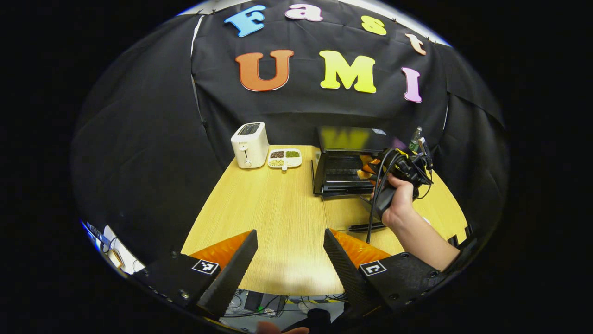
How far from the camera would you say point (337, 213) is (centimetres)? No need to be exact. About 42 cm.
Under 10 cm from the camera, point (272, 265)? No.
Tell me how far it is between point (179, 134) and point (249, 227). (in centimetres) No need to be exact. About 63 cm.
what depth is point (179, 134) at
(in centimetres) No need to be exact. About 57 cm.
Judge whether point (394, 253) lies more than 20 cm away from the camera. Yes.
